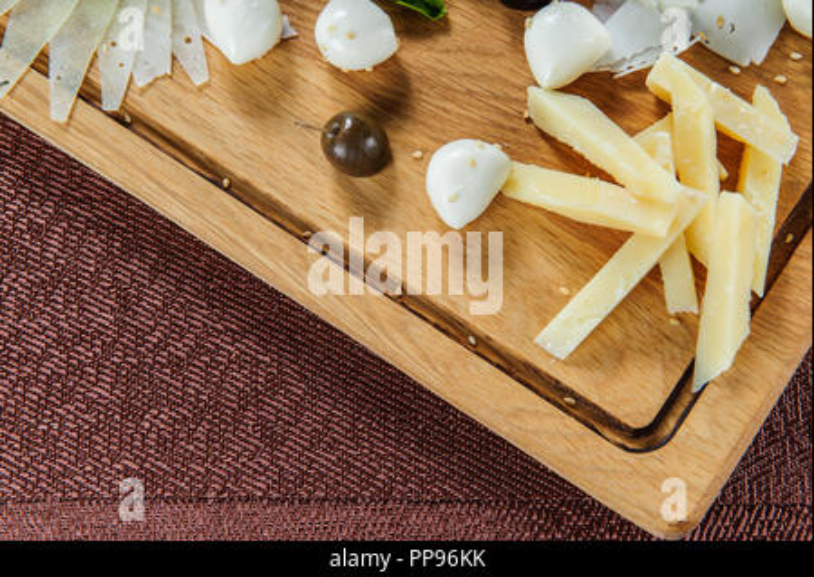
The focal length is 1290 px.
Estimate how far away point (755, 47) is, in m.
0.372
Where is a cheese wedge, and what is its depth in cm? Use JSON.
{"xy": [762, 190], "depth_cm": 35.8}
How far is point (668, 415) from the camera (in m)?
0.353
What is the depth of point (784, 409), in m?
0.395
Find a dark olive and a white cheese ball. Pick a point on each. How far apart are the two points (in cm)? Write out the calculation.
Dark olive: pixel (355, 143), depth ~ 35.1 cm
White cheese ball: pixel (465, 179), depth ~ 35.1 cm
Gap across the image ~ 3.2 cm
Depth gap = 35.1 - 35.1 = 0.0 cm
Straight-line distance = sqrt(gap across the image**2 + depth gap**2) = sqrt(3.2**2 + 0.0**2) = 3.2 cm
